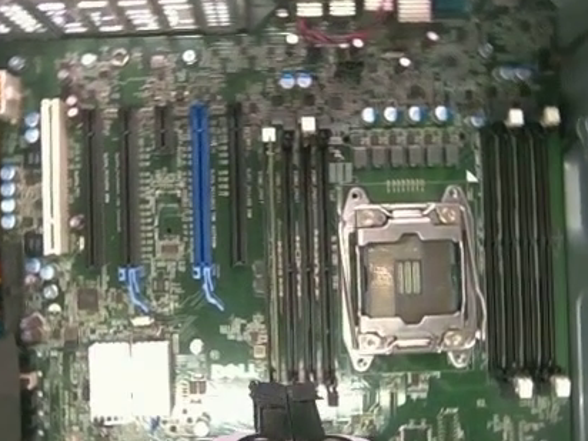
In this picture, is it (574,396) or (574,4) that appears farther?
(574,396)

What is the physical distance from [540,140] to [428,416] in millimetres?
168

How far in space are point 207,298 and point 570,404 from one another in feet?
0.70

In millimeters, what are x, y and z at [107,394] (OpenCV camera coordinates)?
(-103, 96, 307)

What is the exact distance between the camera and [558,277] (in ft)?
1.08

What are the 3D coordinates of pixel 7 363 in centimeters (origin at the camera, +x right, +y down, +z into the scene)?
(-14.5, 7.3, 27.9)

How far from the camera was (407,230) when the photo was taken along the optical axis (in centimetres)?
31.7

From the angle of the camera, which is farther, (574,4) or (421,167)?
(421,167)

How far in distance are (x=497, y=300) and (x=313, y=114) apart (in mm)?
147

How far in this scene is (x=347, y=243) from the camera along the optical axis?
0.32 metres

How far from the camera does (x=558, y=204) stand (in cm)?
32.9

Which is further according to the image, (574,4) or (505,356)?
(505,356)

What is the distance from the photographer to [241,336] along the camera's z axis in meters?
0.32

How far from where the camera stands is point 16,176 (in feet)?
1.00

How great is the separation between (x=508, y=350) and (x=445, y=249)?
0.07 m

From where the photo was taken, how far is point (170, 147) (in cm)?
31.3

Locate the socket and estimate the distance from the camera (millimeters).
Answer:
[413,274], 322 millimeters

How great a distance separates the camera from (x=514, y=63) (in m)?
0.33
